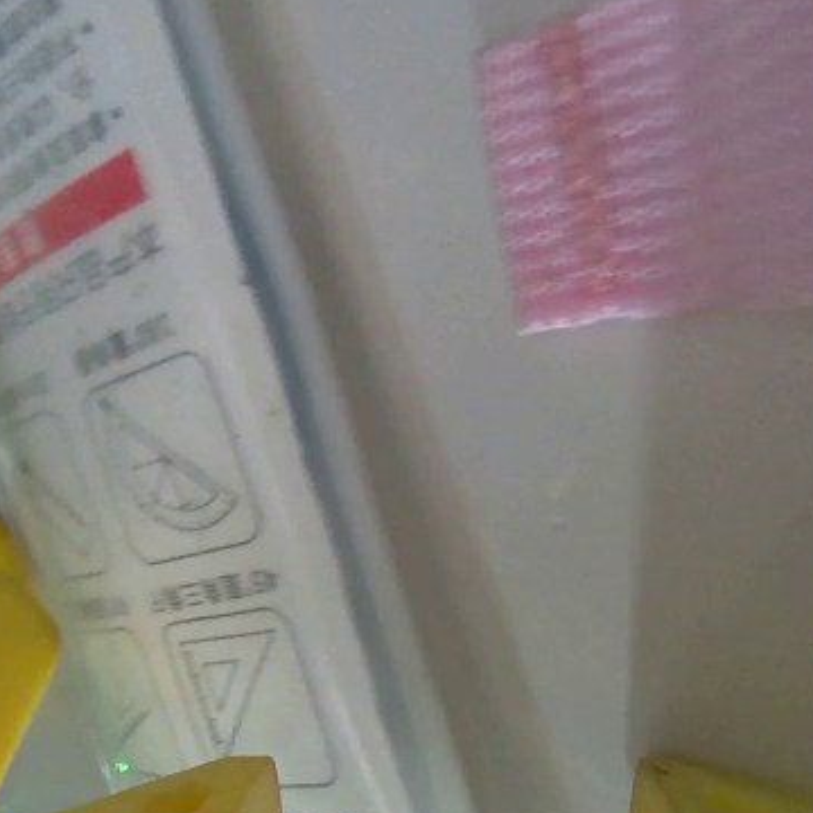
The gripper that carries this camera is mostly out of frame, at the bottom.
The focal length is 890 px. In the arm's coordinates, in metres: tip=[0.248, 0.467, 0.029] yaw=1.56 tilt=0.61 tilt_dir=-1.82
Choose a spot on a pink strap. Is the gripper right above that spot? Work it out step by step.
Pink strap: at (809, 145)
Going straight down, the gripper lands at: (511, 746)
Error right in the image: about 0.027 m
Error up in the image: about 0.065 m
Image right, in the arm's axes = (cos(yaw), sin(yaw)) = (cos(1.56), sin(1.56)) = (0.011, 1.000)
Image up, in the arm's axes = (-sin(yaw), cos(yaw)) = (-1.000, 0.011)
Move = error right * image right + error up * image up = 0.027 * (0.011, 1.000) + 0.065 * (-1.000, 0.011) = (-0.065, 0.028) m
Target = tip + move = (0.248, 0.467) + (-0.065, 0.028) = (0.183, 0.495) m
Length of the move = sqrt((-0.065)^2 + 0.028^2) = 0.071 m
Lined up (within 0.02 m)? 0.071 >= 0.02, so no
